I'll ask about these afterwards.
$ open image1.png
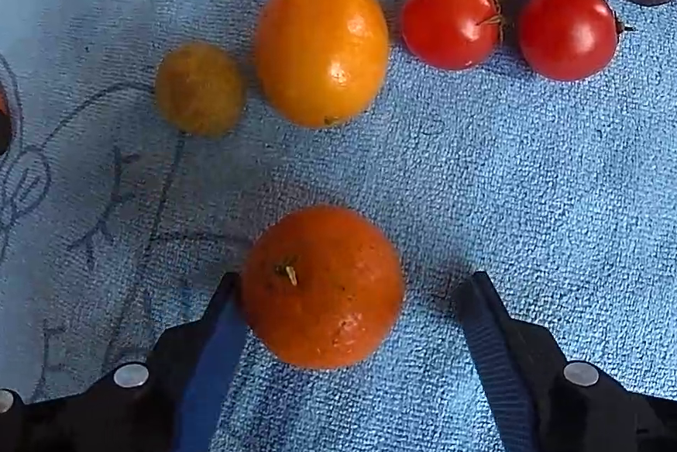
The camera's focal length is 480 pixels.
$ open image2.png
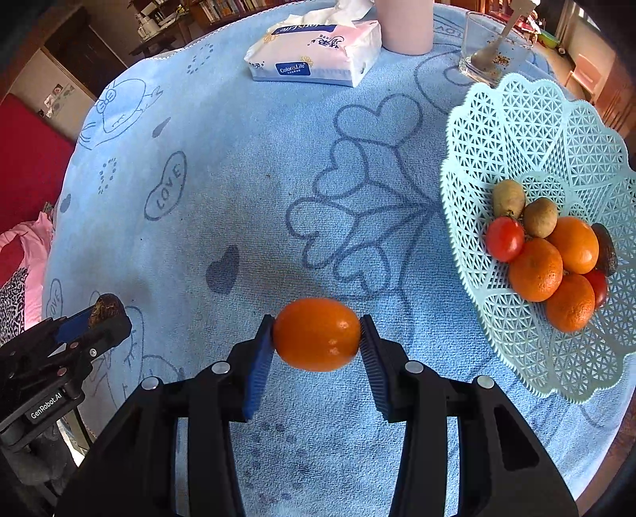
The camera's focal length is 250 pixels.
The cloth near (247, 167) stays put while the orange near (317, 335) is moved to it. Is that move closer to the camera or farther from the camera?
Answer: farther
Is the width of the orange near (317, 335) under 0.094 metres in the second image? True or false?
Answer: true
